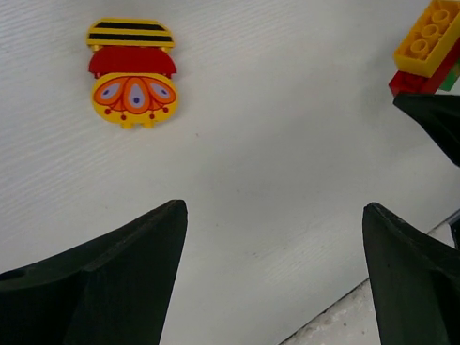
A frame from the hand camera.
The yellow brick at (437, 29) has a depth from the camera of 29.5 cm.
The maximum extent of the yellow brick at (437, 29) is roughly 7.0 cm.
